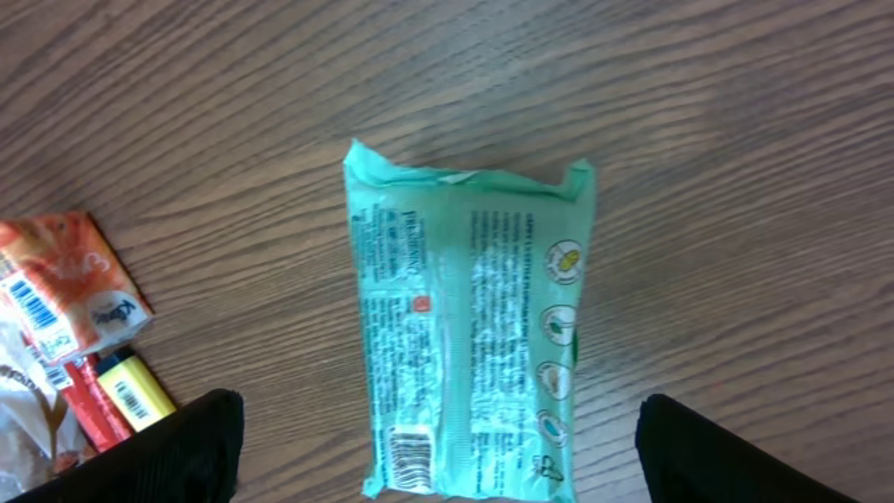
To line up with the orange snack packet seen at x=73, y=298, the gripper must shift left.
To aim the arm at the teal packet seen at x=470, y=238, jog it 1 cm to the right and 2 cm up.
Projected onto the approach axis, the distance from the fingertips to the teal packet seen at x=470, y=238 comes to 5 cm.
